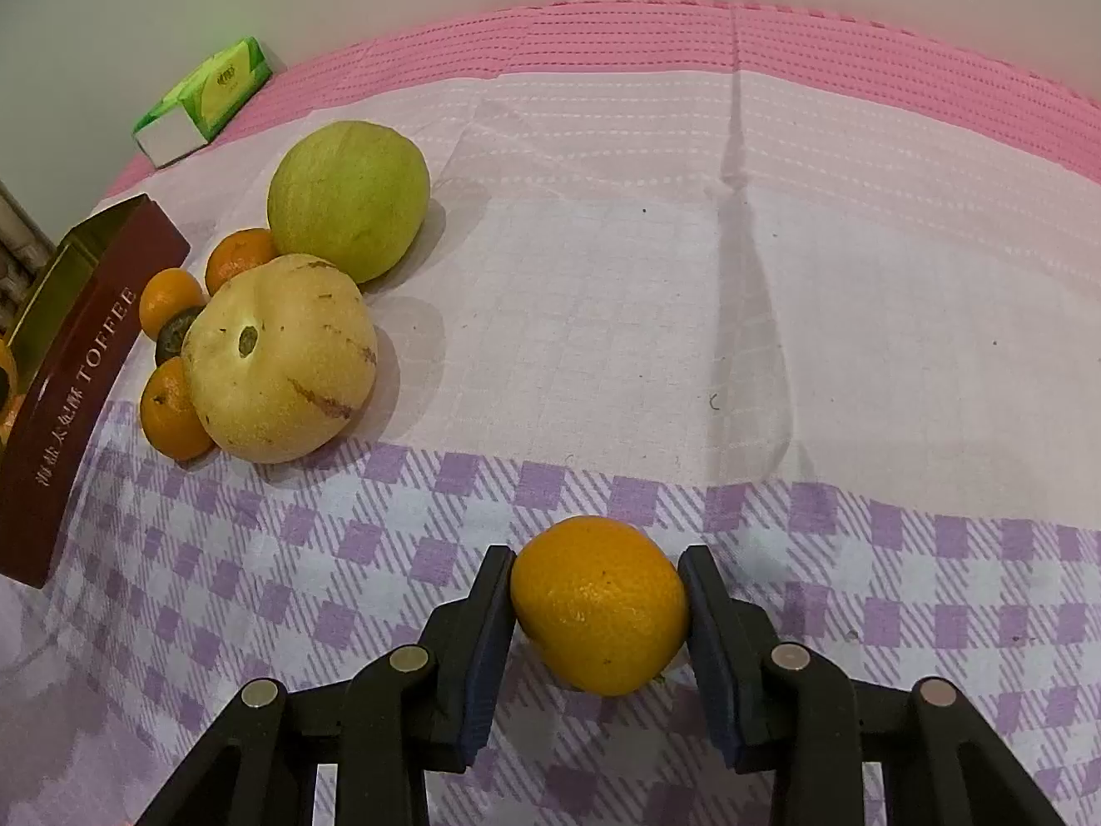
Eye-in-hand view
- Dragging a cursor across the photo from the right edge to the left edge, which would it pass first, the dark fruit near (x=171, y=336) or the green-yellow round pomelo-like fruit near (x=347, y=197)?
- the green-yellow round pomelo-like fruit
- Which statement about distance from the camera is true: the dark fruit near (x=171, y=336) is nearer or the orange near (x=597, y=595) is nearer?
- the orange is nearer
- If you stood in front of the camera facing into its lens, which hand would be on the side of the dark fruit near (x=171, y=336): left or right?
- right
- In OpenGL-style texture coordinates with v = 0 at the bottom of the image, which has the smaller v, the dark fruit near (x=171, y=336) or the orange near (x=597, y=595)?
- the orange
